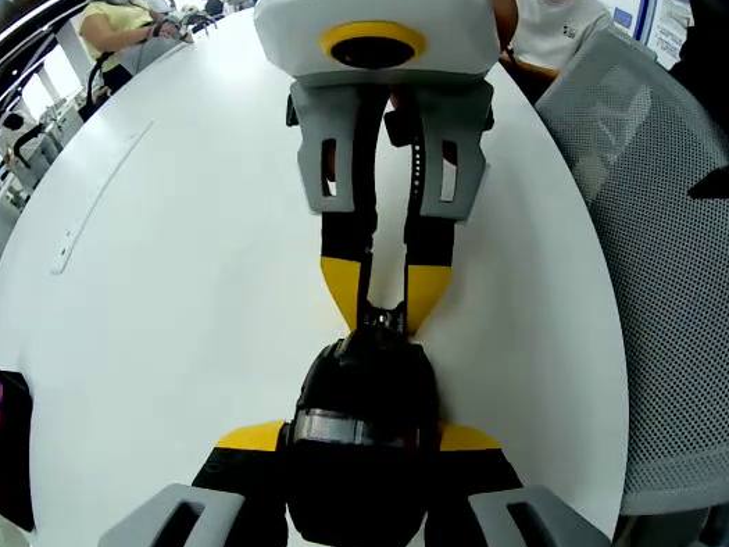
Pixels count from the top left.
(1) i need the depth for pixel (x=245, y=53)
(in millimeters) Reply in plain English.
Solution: In this image, the depth of pixel (x=245, y=53) is roughly 484 millimeters.
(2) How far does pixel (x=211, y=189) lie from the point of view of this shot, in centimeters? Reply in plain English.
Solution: From the viewpoint of this photo, pixel (x=211, y=189) is 25 centimeters away.
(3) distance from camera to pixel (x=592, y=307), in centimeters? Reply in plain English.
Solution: The depth of pixel (x=592, y=307) is 17 centimeters.
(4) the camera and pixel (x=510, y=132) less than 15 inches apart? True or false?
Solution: True.
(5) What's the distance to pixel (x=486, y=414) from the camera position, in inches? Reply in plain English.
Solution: In camera coordinates, pixel (x=486, y=414) has a depth of 6 inches.
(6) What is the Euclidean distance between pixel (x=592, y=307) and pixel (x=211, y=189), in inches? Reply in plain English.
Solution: In the real scene, pixel (x=592, y=307) and pixel (x=211, y=189) are separated by 13 inches, point to point.
